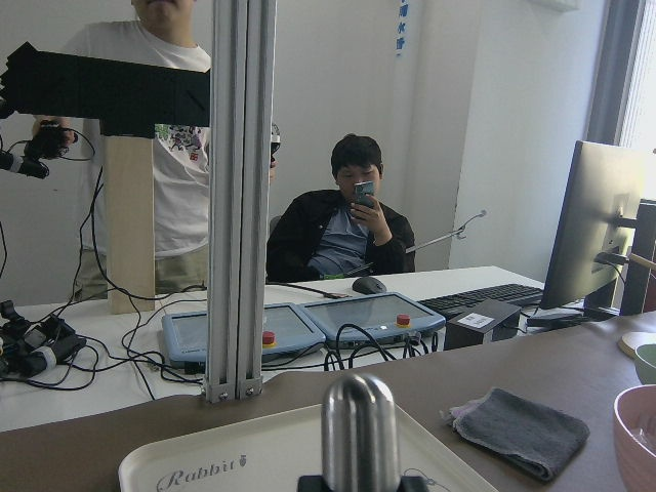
which is nearer, pixel (219, 41) or pixel (461, 30) -> Pixel (219, 41).
Pixel (518, 74) is how far from the camera? -> 2.37 metres.
Pixel (170, 271) closer than 1.1 metres to the lens? (Y/N) -> N.
camera to pixel (411, 259) distance pls -> 1.86 metres.
